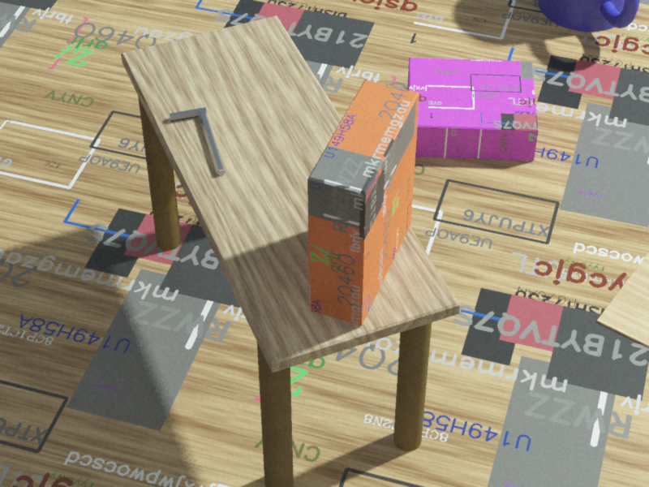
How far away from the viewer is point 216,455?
2.349 ft

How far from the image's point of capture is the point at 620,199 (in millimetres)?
851

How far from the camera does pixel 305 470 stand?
71.0 cm

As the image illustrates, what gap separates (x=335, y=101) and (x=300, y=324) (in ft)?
1.099

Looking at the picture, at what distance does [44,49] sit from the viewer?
0.954 meters

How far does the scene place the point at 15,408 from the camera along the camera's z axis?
737mm

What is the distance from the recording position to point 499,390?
746 mm

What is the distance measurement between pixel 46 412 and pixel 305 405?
0.458 feet

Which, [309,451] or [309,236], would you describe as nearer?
[309,236]

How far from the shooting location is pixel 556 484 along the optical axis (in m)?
0.704

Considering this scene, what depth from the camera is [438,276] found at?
0.629 m

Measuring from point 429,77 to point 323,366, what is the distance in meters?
0.232

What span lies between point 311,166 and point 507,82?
9.90 inches

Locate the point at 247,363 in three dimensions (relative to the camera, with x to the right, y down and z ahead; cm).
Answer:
(-4.3, 6.7, 75.9)

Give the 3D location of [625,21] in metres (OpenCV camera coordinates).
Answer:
(0.204, -0.150, 0.924)

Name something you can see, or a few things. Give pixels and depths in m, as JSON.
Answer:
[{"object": "box", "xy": [361, 200], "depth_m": 0.552}]

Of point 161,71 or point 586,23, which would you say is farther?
point 586,23

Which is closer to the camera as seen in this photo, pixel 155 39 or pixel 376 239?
pixel 376 239
